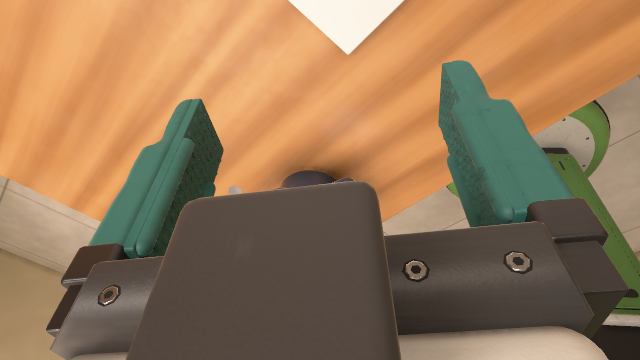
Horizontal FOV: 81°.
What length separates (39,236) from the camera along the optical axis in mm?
2264

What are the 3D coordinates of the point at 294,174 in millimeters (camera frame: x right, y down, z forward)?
(-32, -7, 462)

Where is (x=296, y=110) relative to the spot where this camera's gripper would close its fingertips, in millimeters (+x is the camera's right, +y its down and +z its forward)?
(-27, -46, 249)

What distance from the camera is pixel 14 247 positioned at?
2377mm

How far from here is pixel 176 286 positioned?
48mm

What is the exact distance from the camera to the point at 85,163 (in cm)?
48.9

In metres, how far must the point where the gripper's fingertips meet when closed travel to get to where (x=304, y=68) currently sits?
0.229

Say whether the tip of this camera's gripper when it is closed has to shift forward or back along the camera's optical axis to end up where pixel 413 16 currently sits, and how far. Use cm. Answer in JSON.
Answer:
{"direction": "forward", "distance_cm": 17.1}

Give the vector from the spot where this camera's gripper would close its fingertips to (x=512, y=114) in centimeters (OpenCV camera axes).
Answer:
(5.6, 1.0, -4.5)

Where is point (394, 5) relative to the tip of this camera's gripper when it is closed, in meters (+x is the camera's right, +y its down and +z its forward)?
(0.062, -0.119, 0.161)

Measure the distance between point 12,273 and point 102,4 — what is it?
2.792 m

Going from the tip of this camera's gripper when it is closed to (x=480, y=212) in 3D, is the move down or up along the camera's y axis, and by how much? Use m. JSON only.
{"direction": "down", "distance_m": 0.039}

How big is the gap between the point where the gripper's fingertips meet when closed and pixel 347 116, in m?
0.254

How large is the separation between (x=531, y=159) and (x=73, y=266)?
0.393ft

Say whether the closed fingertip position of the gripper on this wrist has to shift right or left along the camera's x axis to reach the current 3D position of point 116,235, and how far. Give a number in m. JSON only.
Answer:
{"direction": "left", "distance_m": 0.056}

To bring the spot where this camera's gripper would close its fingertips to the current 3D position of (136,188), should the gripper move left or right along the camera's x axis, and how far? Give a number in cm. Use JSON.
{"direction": "left", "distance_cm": 5.7}

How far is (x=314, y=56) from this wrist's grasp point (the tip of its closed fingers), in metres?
0.223

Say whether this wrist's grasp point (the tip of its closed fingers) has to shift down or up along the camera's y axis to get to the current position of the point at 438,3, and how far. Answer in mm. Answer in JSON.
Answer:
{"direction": "up", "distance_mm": 121}

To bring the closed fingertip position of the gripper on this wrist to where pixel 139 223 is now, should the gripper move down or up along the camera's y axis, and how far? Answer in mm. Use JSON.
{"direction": "down", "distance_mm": 41}

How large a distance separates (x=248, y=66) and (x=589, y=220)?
343 mm
